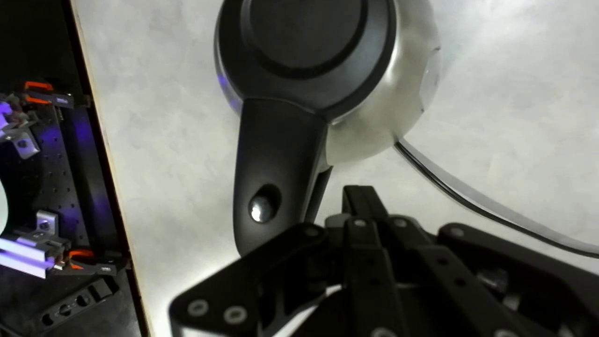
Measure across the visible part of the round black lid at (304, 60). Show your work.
Real span ≈ 7.9 cm
Opposite edges: (220, 60), (389, 60)
Apparent span = 389 - 220 = 169 px
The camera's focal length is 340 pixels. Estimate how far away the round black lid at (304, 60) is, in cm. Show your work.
Distance = focal length * real span / apparent span = 340 * 7.9 / 169 = 15.9 cm
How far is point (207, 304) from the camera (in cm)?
8.6
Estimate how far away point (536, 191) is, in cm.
35.2
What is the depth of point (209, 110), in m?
0.411
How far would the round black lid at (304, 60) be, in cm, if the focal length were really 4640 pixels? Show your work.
Distance = focal length * real span / apparent span = 4640 * 7.9 / 169 = 216.9 cm
